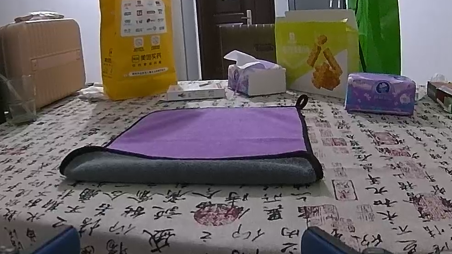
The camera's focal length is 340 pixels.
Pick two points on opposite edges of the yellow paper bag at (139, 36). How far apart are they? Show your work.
Actual span ≈ 18.3 cm
Edge pixels: (100, 39), (172, 34)
Span in pixels = √((172 − 100)² + (39 − 34)²) = 72 px
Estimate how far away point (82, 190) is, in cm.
35.7
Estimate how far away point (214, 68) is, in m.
4.99
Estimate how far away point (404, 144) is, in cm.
40.6
